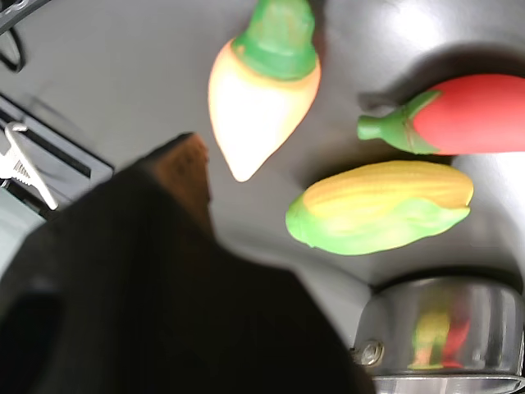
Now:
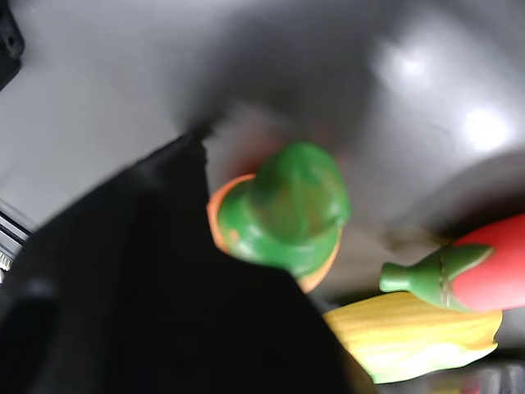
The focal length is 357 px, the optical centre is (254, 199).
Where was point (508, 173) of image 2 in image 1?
[451, 41]
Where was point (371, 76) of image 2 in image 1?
out of view
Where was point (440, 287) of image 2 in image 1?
[403, 126]
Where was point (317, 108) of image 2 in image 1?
out of view
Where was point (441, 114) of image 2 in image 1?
out of view
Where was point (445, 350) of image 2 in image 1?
[420, 208]
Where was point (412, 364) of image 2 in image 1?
[392, 223]
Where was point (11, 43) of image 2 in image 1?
out of view
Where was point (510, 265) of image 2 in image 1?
[459, 103]
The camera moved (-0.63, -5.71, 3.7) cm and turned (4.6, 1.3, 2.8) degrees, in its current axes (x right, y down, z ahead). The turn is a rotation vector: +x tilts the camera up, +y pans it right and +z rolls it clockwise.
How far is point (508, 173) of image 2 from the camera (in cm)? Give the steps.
Match in image 1: (451, 41)
Lens distortion: too large to triangulate
Depth ≈ 9.7 cm
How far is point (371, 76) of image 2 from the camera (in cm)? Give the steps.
Match in image 1: out of view, so can't triangulate
Depth ≈ 9.0 cm
